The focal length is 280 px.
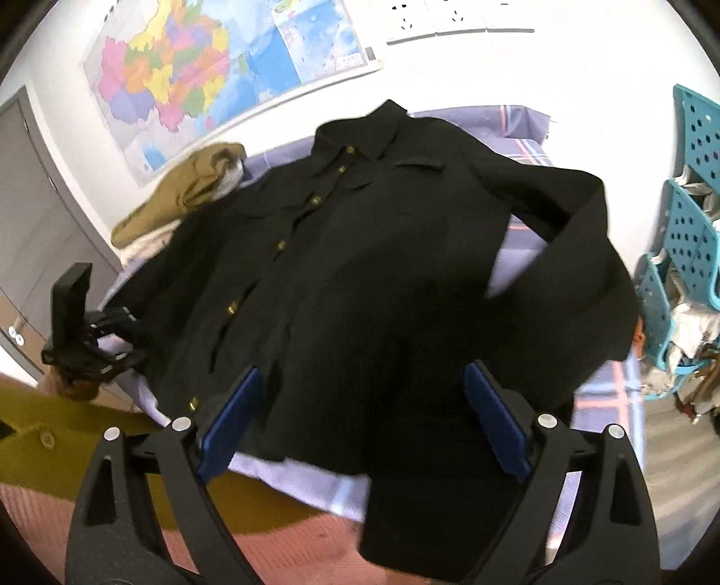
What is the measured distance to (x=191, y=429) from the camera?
63 millimetres

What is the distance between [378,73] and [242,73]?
0.290 m

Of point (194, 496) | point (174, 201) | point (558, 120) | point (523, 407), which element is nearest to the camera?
point (194, 496)

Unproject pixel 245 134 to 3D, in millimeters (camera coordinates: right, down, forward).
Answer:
(-269, -378, 528)

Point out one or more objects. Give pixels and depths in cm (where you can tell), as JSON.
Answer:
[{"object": "bed", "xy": [522, 149], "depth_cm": 29.1}, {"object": "black button-front jacket", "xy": [360, 270]}]

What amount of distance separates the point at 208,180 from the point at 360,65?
1.160 feet

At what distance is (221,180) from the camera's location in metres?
0.467

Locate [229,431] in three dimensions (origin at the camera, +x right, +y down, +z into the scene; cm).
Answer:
(-4.3, 4.5, 7.6)

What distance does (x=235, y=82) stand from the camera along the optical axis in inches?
16.44

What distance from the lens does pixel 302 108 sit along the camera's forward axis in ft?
1.487

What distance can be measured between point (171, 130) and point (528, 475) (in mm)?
935

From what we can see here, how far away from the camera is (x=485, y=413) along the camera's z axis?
0.086 meters

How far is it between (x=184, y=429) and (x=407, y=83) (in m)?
0.529

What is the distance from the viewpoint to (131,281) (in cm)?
22.2

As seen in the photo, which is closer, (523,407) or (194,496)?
(194,496)

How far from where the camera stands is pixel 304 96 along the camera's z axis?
42.9 centimetres

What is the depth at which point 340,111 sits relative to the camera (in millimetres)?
443

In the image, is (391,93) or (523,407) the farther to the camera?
(391,93)
